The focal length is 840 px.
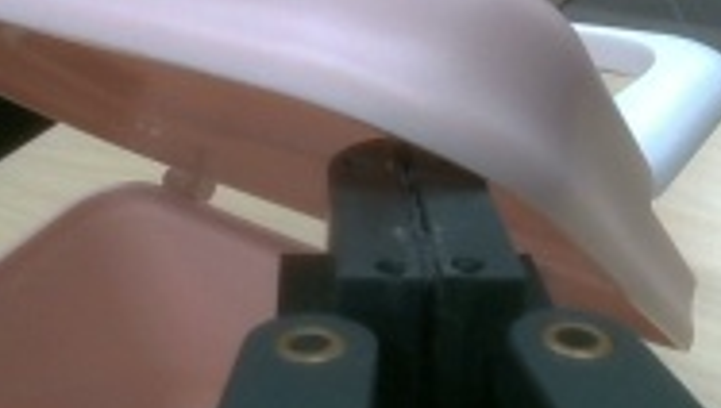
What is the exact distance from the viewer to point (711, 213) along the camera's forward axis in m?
0.441

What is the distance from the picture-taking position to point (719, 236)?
1.401 feet

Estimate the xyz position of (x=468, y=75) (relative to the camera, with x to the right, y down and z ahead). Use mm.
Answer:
(12, -14, 92)

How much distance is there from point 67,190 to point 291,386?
1.674ft

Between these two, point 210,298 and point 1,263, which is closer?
point 1,263

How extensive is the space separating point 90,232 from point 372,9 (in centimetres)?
24.4

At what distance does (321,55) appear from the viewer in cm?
9.2

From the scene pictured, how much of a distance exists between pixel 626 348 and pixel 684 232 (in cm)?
38.7

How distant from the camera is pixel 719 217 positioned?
0.437 metres

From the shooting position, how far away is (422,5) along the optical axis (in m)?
0.091

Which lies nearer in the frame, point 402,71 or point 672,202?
point 402,71

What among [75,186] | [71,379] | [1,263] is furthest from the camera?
[75,186]

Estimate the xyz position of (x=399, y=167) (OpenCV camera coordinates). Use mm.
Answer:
(5, -5, 105)

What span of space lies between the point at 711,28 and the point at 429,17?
1.857m

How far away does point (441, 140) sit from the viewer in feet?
0.302

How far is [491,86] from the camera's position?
3.69 inches

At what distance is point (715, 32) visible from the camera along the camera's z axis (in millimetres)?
1756
